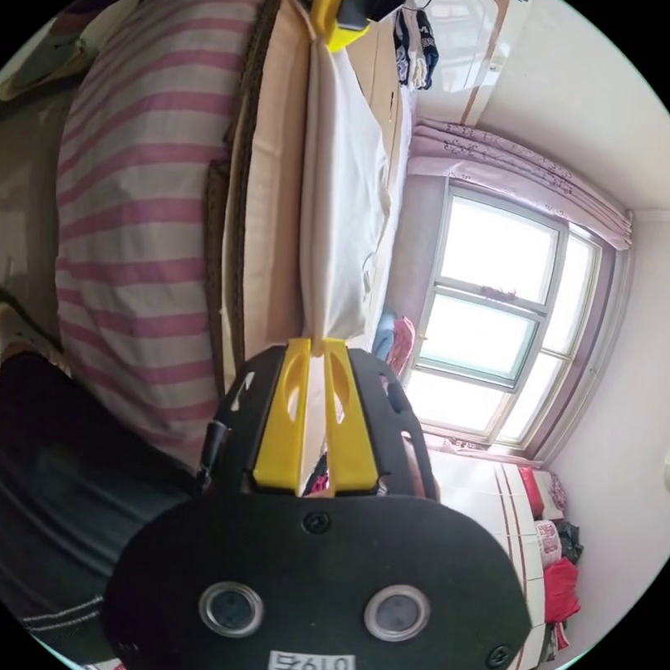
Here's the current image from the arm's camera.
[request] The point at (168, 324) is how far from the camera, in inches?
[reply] Roughly 5.5 inches from the viewpoint.
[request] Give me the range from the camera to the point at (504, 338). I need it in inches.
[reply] 106.6 inches from the camera.
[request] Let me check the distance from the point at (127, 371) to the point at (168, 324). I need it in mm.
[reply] Somewhere around 64 millimetres.
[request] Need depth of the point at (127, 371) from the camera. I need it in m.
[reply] Around 0.141 metres.
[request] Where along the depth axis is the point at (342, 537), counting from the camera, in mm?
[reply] Estimated at 40 millimetres.
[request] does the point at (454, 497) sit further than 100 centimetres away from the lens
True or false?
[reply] True
